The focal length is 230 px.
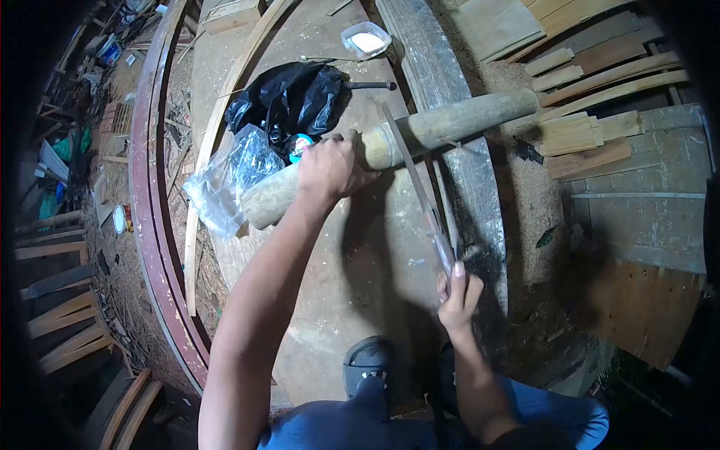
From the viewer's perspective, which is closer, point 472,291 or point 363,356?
point 472,291

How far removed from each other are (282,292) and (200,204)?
0.942 ft

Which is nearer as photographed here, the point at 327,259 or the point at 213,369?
the point at 213,369

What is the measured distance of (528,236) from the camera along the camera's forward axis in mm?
1081

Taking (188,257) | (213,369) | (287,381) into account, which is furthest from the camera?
(287,381)

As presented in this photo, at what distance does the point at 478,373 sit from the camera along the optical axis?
29.5 cm

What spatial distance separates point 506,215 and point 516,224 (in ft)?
0.290

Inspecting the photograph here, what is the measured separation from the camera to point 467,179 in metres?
0.473

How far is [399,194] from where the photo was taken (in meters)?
0.458

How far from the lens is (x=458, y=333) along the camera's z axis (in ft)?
1.046

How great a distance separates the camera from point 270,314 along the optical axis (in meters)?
0.223

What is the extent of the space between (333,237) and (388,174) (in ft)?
0.542

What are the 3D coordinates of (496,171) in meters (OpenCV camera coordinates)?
(0.660, -0.310, 1.034)

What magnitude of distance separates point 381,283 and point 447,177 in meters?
0.269

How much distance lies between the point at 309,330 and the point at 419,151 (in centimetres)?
43.7

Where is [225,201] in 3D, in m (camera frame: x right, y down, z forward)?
(-0.292, -0.061, 0.406)

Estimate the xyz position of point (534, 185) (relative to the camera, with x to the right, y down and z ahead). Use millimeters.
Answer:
(929, -256, 1037)

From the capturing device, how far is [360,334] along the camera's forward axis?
0.481 meters

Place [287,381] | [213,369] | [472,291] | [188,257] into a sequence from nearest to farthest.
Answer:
[213,369] < [472,291] < [188,257] < [287,381]

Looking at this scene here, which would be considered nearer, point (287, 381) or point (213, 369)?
point (213, 369)

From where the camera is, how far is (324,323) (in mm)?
467

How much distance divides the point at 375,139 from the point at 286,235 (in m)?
0.218

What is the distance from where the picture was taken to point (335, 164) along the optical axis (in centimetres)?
32.6
